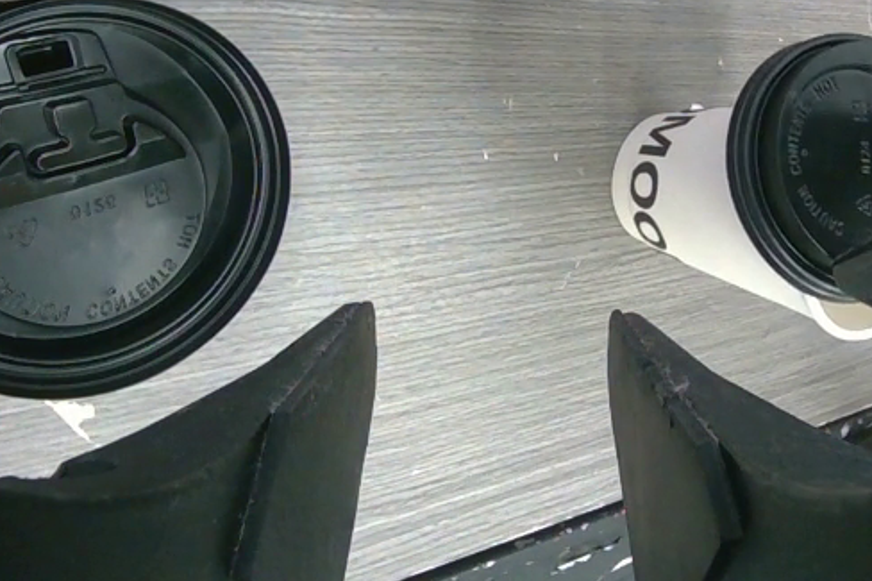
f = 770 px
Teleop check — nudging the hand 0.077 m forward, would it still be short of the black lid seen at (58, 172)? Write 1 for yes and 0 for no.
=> 0
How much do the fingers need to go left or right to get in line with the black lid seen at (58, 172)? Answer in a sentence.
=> Lining my fingers up with the black lid seen at (58, 172) takes a sideways move of 0.097 m left.
